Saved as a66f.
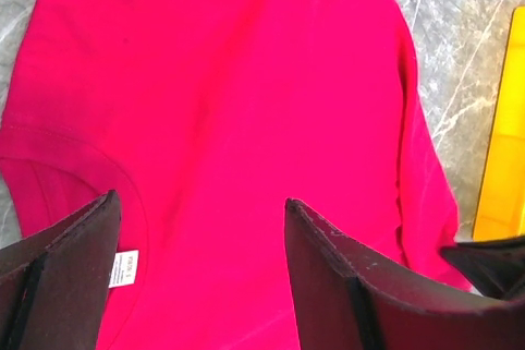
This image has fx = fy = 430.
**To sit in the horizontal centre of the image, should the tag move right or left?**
right

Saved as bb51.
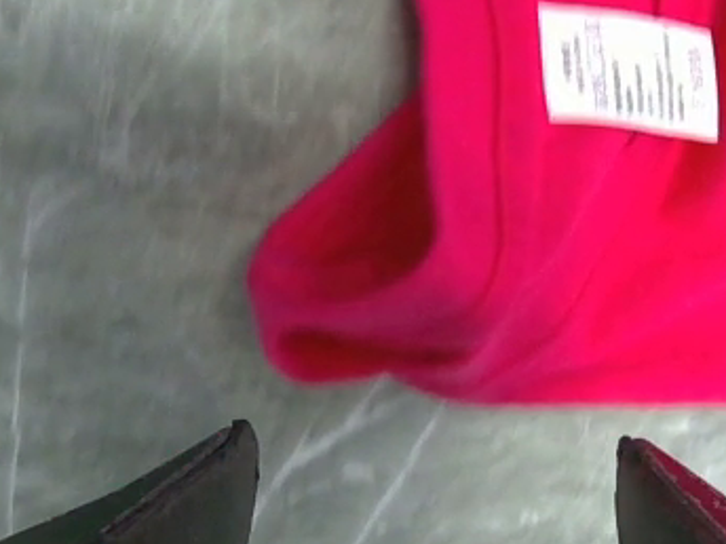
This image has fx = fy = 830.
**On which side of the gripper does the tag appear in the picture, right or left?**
right

